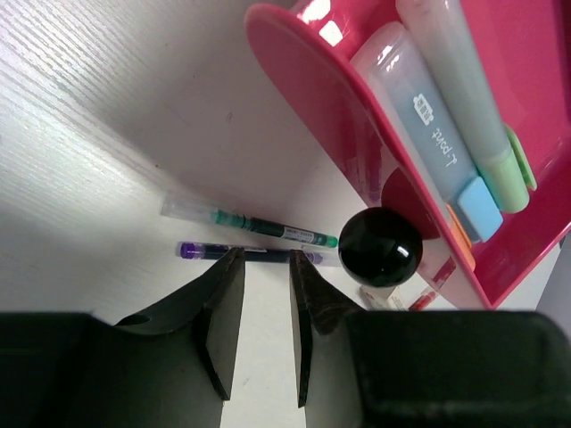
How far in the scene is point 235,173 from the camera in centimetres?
21.9

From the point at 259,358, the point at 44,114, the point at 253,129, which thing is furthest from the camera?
the point at 259,358

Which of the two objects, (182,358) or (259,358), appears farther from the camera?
(259,358)

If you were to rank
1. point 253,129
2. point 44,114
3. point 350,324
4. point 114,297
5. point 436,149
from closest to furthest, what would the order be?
point 350,324, point 436,149, point 44,114, point 114,297, point 253,129

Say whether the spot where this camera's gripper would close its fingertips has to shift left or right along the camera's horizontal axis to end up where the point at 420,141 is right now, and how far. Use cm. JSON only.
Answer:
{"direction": "right", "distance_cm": 5.8}

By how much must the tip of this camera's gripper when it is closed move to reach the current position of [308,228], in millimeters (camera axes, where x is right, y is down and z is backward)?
(28, -8, -117)

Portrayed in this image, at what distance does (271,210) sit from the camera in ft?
0.796

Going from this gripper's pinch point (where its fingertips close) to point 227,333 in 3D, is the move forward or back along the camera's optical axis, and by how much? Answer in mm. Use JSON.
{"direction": "back", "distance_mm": 42}

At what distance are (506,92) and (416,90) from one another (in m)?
0.065

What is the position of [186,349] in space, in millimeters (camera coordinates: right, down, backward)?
(-17, 24, -63)

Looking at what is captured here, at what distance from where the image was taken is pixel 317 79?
3.42 inches

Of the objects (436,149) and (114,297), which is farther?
(114,297)

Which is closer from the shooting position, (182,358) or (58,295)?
(182,358)

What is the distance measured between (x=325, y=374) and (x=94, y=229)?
0.160 metres

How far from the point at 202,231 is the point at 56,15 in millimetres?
125

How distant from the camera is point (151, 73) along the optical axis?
0.177 m

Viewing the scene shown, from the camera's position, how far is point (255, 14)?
0.274ft

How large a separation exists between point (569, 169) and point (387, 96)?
138mm

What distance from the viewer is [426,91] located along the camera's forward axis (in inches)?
4.84

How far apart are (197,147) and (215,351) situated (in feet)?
0.450

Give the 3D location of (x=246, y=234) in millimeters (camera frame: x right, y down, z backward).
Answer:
(-21, 12, -233)

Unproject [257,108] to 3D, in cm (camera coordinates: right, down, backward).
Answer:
(-1.3, -6.8, -21.8)

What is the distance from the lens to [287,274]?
0.265 metres

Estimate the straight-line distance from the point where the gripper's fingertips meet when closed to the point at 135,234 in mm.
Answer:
84

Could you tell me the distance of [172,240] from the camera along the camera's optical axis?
0.203 metres

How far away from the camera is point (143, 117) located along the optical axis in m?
0.179

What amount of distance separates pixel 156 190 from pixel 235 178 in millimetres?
50
